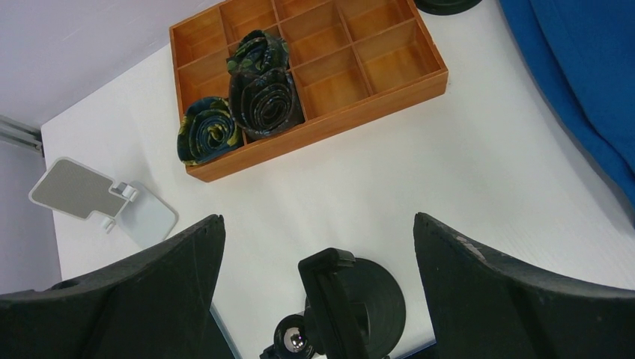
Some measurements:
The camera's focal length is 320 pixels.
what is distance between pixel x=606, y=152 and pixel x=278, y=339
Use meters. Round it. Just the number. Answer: 0.35
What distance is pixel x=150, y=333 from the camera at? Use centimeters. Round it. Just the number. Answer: 8
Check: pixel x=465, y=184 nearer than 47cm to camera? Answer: Yep
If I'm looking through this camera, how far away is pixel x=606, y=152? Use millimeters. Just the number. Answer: 318
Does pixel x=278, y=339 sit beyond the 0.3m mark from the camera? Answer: Nope
